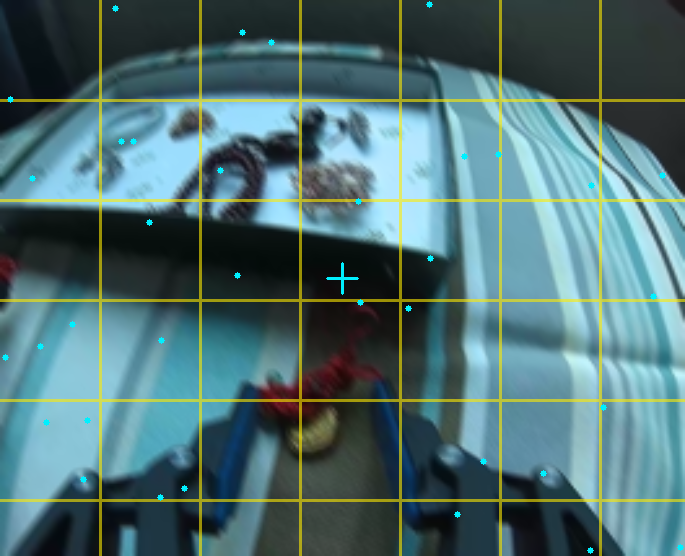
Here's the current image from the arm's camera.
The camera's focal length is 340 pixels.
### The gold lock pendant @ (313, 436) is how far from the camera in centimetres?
11.0 cm

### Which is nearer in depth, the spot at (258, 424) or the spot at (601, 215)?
The spot at (258, 424)

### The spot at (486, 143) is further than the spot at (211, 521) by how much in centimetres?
18.3 cm

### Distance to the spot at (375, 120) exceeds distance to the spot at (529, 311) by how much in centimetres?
9.0 cm

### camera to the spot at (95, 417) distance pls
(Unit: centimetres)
10.9 cm

